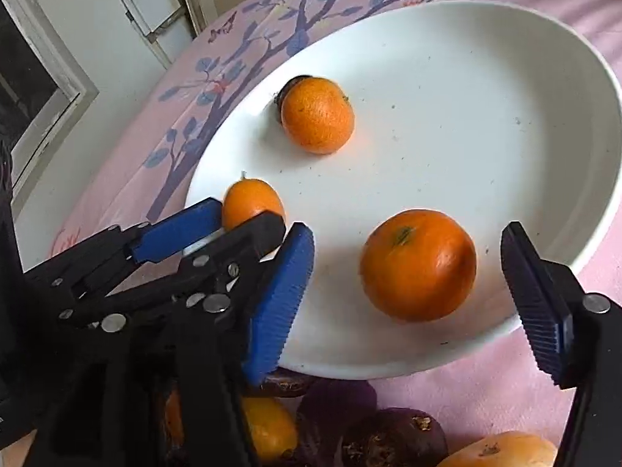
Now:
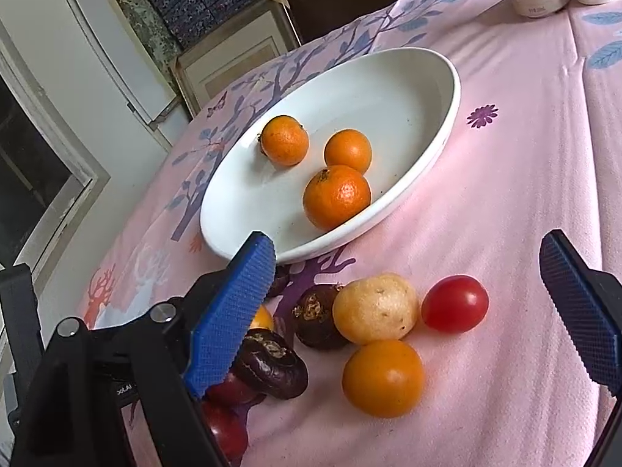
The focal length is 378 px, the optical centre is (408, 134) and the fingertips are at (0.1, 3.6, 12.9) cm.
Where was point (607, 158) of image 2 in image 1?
out of view
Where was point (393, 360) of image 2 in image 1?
out of view
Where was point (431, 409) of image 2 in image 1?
out of view
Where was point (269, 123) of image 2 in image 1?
[296, 84]
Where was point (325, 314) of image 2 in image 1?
out of view
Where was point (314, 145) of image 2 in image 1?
[363, 127]
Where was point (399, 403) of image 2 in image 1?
out of view
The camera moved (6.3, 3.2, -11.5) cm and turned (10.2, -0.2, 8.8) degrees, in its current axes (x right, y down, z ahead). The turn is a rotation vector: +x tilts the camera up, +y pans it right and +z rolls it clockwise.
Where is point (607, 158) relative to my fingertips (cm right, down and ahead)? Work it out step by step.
Match in image 1: out of view, so can't triangulate
Depth by eye: about 19.7 cm
Right of the camera: about 11.5 cm
Down from the camera: about 1.4 cm
Offset = (right, down, depth) - fingertips = (11.5, 1.4, 19.7) - (0.1, 3.6, 12.9) = (11.4, -2.2, 6.8) cm
Is that point where the fingertips would close? no
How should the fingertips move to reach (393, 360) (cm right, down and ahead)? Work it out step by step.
Match in image 1: out of view, so can't triangulate
Depth by eye: about 14.0 cm
Right of the camera: about -0.7 cm
Down from the camera: about 9.6 cm
Offset = (right, down, depth) - fingertips = (-0.7, 9.6, 14.0) - (0.1, 3.6, 12.9) = (-0.8, 6.0, 1.1) cm
Is that point where the fingertips would close? no
